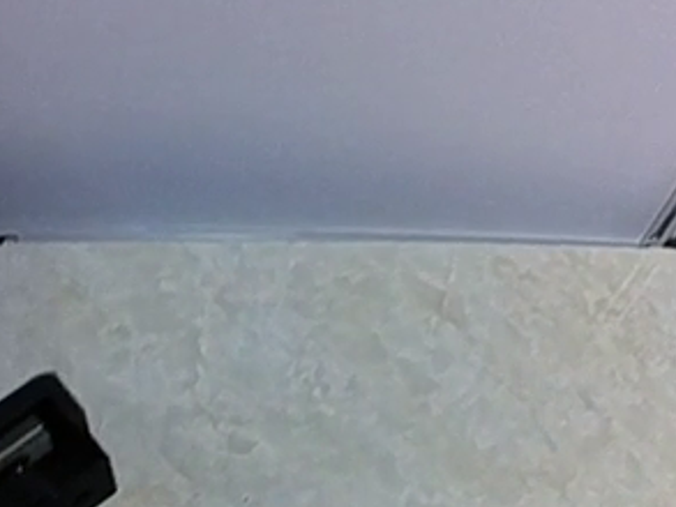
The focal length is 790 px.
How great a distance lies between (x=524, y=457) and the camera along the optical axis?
513 mm

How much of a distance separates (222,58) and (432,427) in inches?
11.57

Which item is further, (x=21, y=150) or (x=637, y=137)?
(x=637, y=137)

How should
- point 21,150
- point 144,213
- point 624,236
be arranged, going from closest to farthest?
1. point 21,150
2. point 144,213
3. point 624,236

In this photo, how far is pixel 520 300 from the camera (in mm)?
625

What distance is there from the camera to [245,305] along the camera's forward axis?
0.55 metres

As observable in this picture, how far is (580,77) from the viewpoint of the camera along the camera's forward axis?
62.5 cm

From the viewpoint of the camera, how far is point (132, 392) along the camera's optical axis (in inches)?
18.86

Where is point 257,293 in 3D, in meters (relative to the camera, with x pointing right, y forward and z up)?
(-0.058, 0.563, -0.029)

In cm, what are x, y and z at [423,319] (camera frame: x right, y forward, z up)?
(6.4, 58.3, -4.9)

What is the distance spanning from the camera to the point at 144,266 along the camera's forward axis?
555 mm

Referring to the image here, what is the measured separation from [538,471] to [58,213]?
413 millimetres

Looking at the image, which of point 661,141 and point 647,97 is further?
point 661,141

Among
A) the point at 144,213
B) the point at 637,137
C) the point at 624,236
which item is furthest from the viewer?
the point at 624,236

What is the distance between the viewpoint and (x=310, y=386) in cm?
51.5

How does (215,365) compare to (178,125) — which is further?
(178,125)

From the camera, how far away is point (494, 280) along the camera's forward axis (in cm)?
63.5

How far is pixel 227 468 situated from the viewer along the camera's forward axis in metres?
0.46

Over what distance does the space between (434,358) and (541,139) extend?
232mm

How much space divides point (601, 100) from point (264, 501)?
438 mm

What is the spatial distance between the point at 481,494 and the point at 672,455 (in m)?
0.17

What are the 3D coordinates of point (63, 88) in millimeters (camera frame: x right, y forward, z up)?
(-193, 527, 119)

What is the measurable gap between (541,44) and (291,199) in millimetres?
239
